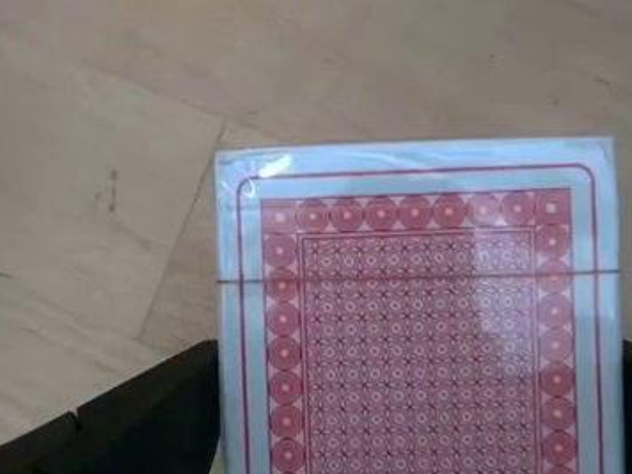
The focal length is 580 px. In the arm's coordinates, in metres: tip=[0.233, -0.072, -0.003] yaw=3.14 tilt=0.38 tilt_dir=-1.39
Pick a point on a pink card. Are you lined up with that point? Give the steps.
Pink card: at (419, 350)
Where the gripper would land: (406, 360)
Error right in the picture ≈ 0.002 m
Error up in the picture ≈ 0.004 m
Picture right, in the arm's axes = (cos(yaw), sin(yaw)) = (cos(3.14), sin(3.14)) = (-1.000, 0.002)
Picture up, in the arm's axes = (-sin(yaw), cos(yaw)) = (-0.002, -1.000)
Move = error right × picture right + error up × picture up = 0.002 × (-1.000, 0.002) + 0.004 × (-0.002, -1.000) = (-0.002, -0.004) m
Target = tip + move = (0.233, -0.072) + (-0.002, -0.004) = (0.231, -0.076) m
Length of the move = √((-0.002)² + (-0.004)²) = 0.004 m
Lined up (within 0.02 m)? 0.004 < 0.02, so yes
